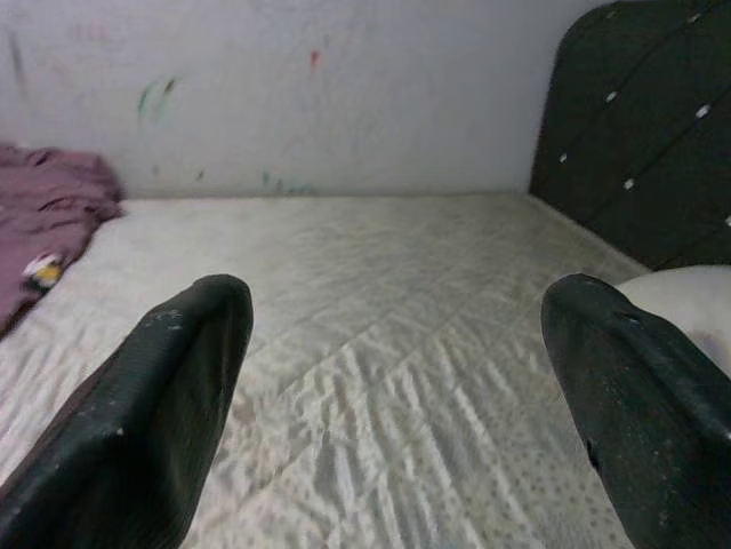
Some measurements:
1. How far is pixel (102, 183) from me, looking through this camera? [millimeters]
Close to 1200 millimeters.
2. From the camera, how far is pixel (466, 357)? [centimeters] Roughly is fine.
Roughly 74 centimeters from the viewpoint.
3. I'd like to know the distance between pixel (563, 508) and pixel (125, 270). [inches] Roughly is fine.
Looks like 34 inches.
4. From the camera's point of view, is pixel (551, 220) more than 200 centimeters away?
No.
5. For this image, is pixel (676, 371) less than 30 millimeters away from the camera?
No.
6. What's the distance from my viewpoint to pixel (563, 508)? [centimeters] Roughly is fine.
Around 51 centimeters.
